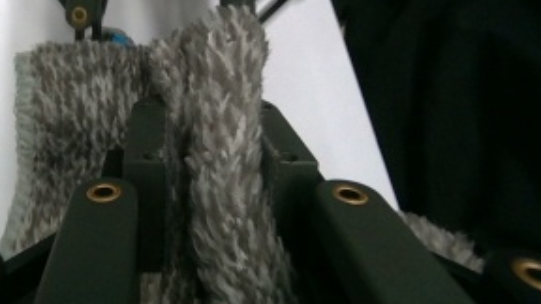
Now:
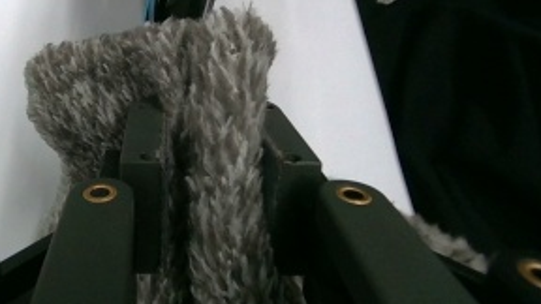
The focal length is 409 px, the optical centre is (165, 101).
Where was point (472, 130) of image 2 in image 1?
[510, 192]
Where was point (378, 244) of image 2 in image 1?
on the gripper
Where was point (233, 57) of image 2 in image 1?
moved
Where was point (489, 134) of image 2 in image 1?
[532, 199]
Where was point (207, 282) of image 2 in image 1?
moved
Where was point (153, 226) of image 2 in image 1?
on the gripper
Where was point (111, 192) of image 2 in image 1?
on the gripper
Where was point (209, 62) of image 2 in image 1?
moved
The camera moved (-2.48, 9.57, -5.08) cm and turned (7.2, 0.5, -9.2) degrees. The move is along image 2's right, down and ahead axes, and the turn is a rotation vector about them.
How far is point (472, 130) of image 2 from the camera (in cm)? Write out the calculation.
Match in image 1: (510, 192)
Lens distortion: small
With the camera's turn undone = (510, 192) rotated by (-7.2, -0.5, 9.2) degrees = (496, 304)
Shift in y = 304 − 130 = 174 px
Pixels from centre = 304 − 101 = 203 px
Depth = (focal length × move down − pixels from centre × move ahead) ÷ shift = (409 × 9.57 − 203 × (-5.08)) ÷ 174 = (3914.13 − (-1031.24)) ÷ 174 = 4945.37 ÷ 174 = 28.4 cm
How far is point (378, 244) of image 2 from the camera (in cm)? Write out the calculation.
Match in image 1: it moves with the camera, so can't triangulate
Estimated depth ≈ 5.8 cm
